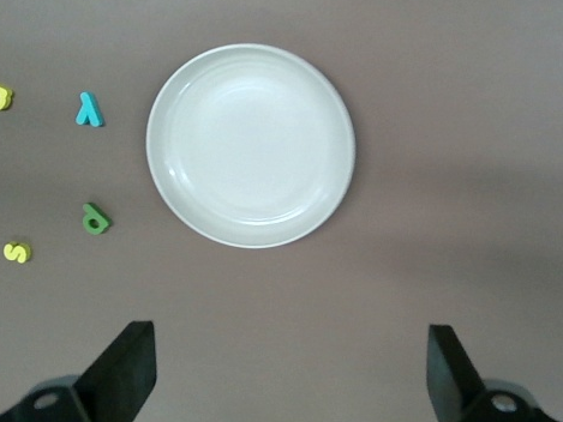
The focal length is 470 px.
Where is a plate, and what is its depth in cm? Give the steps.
Pixel: (252, 137)
Endpoints: (147, 146), (354, 146)
Apparent size = 354 − 147 = 207 px
Actual size ≈ 19.9 cm
Depth = focal length × actual size ÷ apparent size = 470 × 19.9 ÷ 207 = 45.2 cm
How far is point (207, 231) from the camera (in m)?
0.466
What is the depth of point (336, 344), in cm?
51.1
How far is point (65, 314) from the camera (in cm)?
52.1
